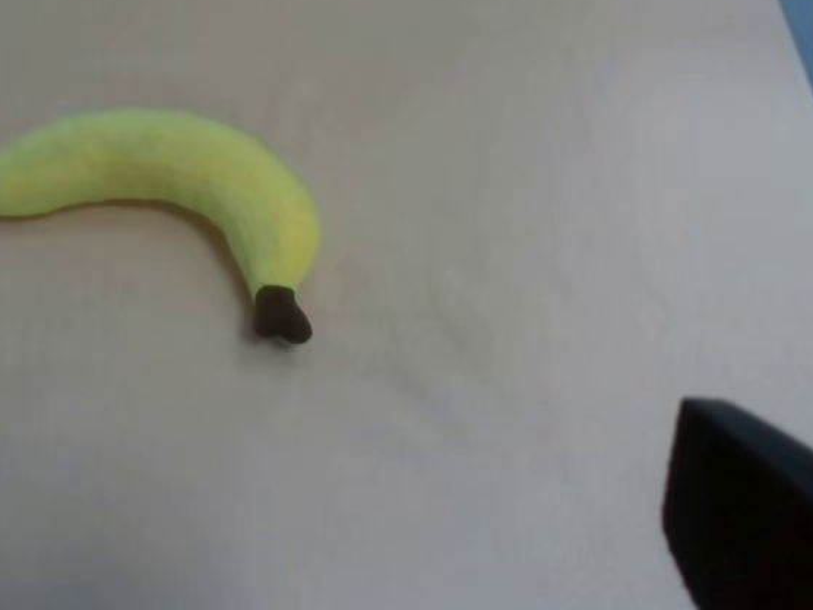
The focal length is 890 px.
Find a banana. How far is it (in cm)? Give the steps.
Location: (184, 160)
Edge pixels: (28, 133), (312, 261)
Size in pixels = √((312 - 28)² + (261 - 133)²) = 312 px
Real size ≈ 15.7 cm
Distance = focal length · real size / size in pixels = 890 · 15.7 / 312 = 44.8 cm
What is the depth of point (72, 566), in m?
0.351
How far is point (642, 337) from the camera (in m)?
0.429
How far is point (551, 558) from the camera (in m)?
0.366
